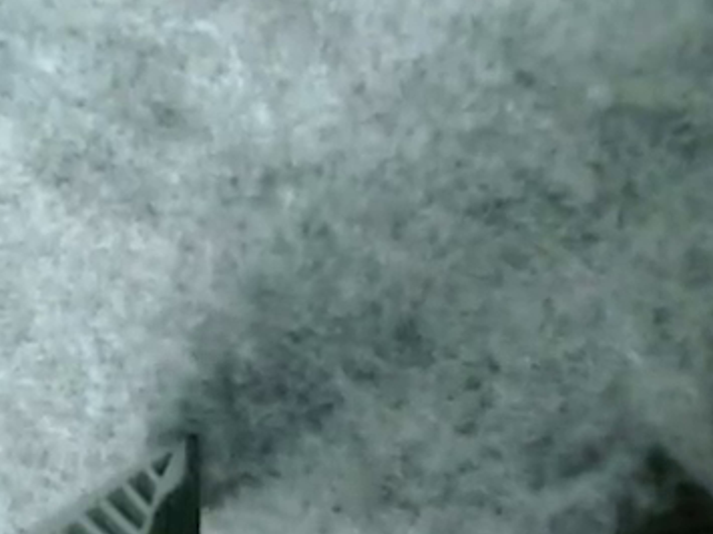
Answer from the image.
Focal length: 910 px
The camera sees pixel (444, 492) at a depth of 11.8 centimetres.
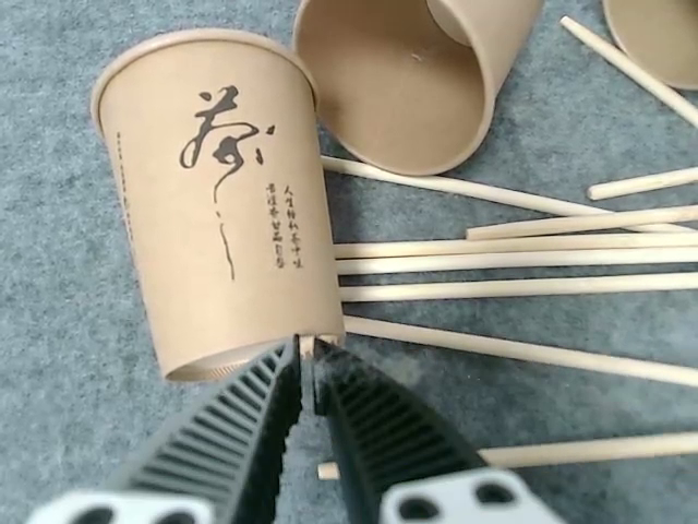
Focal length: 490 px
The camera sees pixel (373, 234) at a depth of 14.3 centimetres.
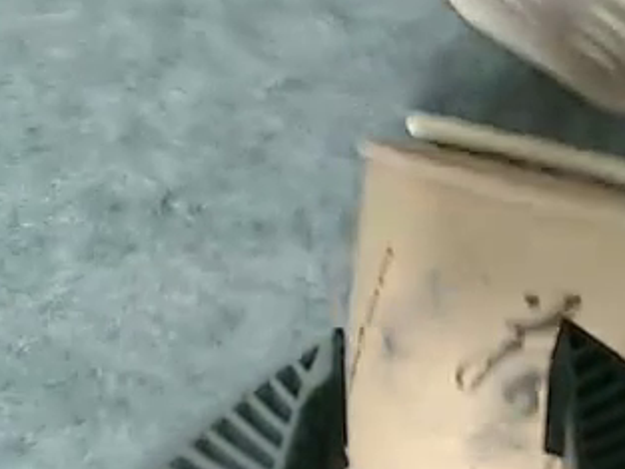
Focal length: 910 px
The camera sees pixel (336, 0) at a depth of 23.2 centimetres.
